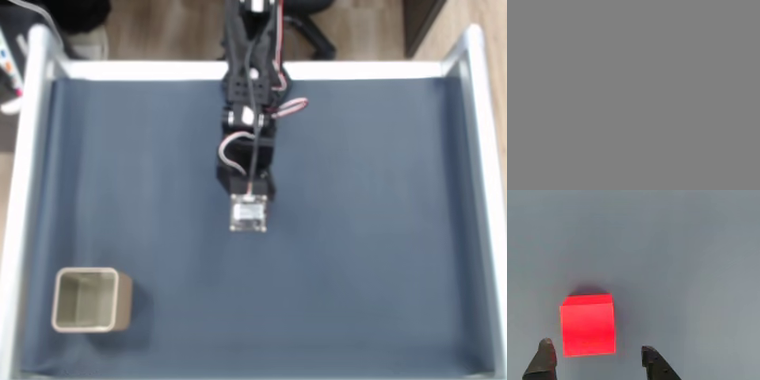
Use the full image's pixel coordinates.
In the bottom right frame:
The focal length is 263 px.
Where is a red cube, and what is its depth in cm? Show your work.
Position in the image: (588, 324)
Opposite edges: (561, 327), (614, 323)
Apparent span = √((614 − 561)² + (327 − 323)²) = 53 px
Actual span ≈ 3.1 cm
Depth = focal length × actual span ÷ apparent span = 263 × 3.1 ÷ 53 = 15.4 cm
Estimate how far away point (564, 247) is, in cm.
17.9
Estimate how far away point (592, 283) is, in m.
0.18
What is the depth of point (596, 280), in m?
0.18
